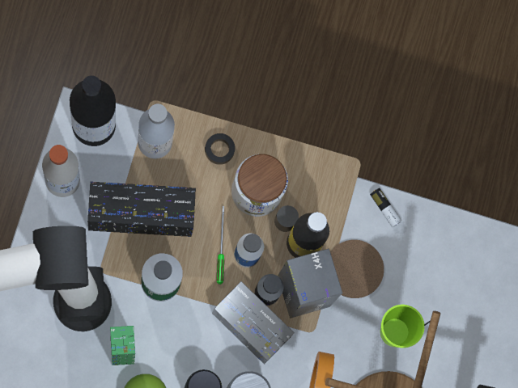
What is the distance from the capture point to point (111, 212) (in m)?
3.179

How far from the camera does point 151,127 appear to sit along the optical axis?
3.126 meters

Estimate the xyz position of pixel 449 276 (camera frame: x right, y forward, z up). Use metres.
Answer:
(0.332, 3.303, -0.143)

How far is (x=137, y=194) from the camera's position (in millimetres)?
3188

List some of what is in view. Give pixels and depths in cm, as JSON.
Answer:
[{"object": "cup", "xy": [401, 326], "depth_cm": 312.6}, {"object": "screwdriver", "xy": [221, 256], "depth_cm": 326.6}]

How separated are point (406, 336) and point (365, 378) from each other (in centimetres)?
16.0

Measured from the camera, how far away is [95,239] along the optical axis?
326.8 centimetres

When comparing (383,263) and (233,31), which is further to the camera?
(233,31)

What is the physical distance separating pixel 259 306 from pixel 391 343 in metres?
0.272

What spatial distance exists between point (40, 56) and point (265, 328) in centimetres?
107.4

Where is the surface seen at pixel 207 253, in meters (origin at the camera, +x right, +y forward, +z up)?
(-0.089, 3.277, -0.103)

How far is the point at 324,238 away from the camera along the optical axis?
3143 mm

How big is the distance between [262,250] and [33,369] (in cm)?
44.1

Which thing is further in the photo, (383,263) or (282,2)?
(282,2)

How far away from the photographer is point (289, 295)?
3.186 m

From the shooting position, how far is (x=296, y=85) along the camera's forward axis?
158.76 inches

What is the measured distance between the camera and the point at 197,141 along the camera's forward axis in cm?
331.1
